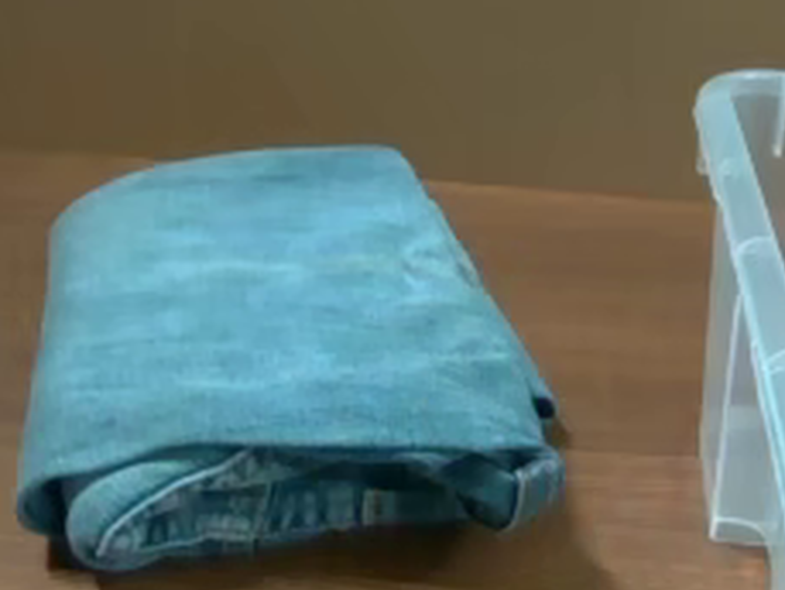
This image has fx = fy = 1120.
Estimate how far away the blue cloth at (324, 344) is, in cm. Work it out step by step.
Real size ≈ 16.3 cm
Edge pixels: (35, 377), (505, 325)
Apparent size = √((505 - 35)² + (377 - 325)²) = 473 px
Distance from the camera = focal length × real size / apparent size = 1120 × 16.3 / 473 = 38.6 cm
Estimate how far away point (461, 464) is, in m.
0.333
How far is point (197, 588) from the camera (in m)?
0.342
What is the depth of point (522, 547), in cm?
36.6
